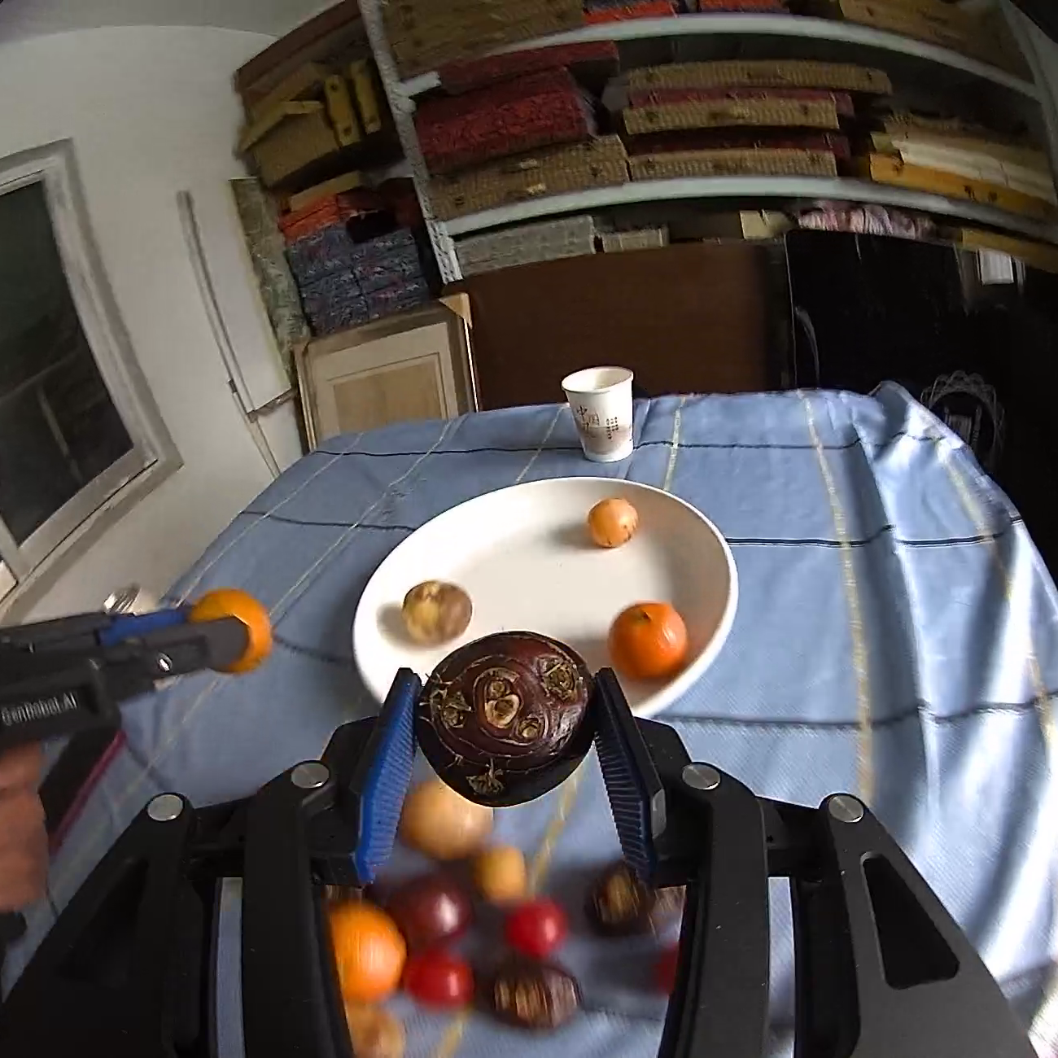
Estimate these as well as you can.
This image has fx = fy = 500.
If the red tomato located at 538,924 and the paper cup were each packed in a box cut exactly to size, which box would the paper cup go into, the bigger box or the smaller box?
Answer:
The bigger box
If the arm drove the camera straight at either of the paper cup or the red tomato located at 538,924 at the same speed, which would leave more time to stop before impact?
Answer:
The paper cup
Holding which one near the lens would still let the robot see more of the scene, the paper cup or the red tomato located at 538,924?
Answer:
The red tomato
